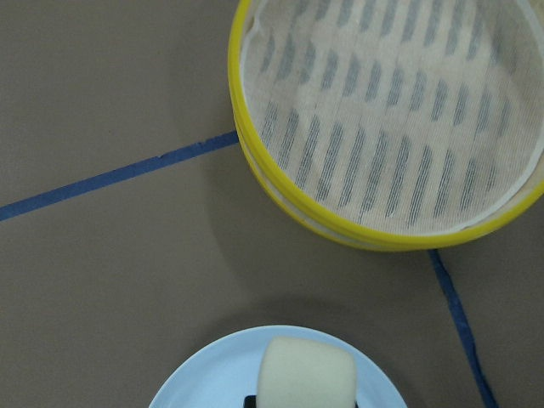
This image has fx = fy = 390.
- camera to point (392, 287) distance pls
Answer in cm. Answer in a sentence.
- The camera depth at point (392, 287) is 27.2 cm.
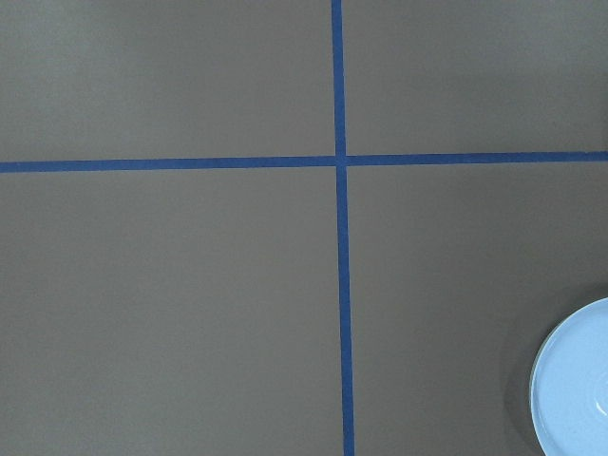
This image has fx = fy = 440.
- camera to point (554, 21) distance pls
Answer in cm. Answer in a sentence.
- The camera depth at point (554, 21) is 42.3 cm.
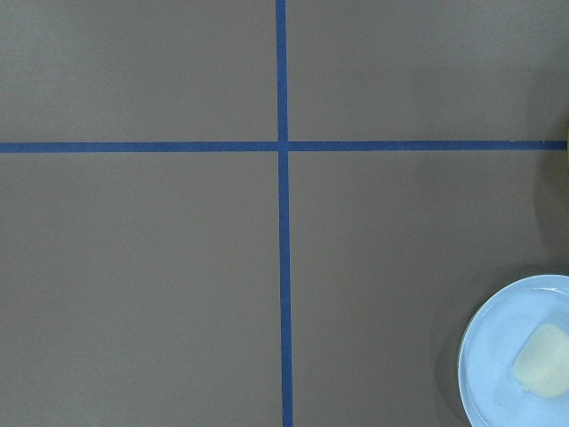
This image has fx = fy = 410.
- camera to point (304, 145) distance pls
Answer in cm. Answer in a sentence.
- The camera depth at point (304, 145) is 41.1 cm.
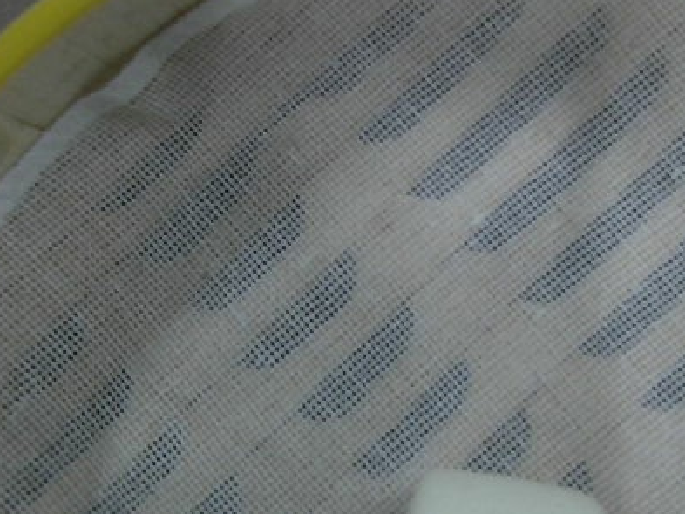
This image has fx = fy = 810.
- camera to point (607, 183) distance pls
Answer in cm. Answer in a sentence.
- The camera depth at point (607, 183) is 15.8 cm.
